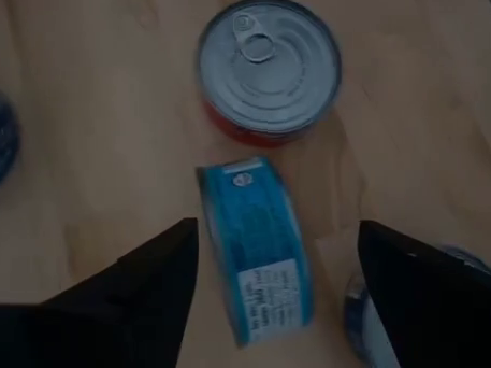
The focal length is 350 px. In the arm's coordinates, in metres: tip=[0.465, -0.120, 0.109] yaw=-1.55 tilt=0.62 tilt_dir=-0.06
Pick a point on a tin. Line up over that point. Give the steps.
Tin: at (257, 255)
Where the gripper would land: (275, 244)
Gap right in the image: about -0.007 m
Gap up in the image: about -0.005 m
Image right, in the arm's axes = (cos(yaw), sin(yaw)) = (cos(-1.55), sin(-1.55)) = (0.021, -1.000)
Image up, in the arm's axes = (-sin(yaw), cos(yaw)) = (1.000, 0.021)
Move = gap right * image right + gap up * image up = -0.007 * (0.021, -1.000) + (-0.005) * (1.000, 0.021) = (-0.005, 0.007) m
Goal = tip + move = (0.465, -0.120) + (-0.005, 0.007) = (0.460, -0.113) m
Distance to move = sqrt((-0.005)^2 + 0.007^2) = 0.009 m
Lined up before moving (within 0.02 m)? 0.009 < 0.02, so yes
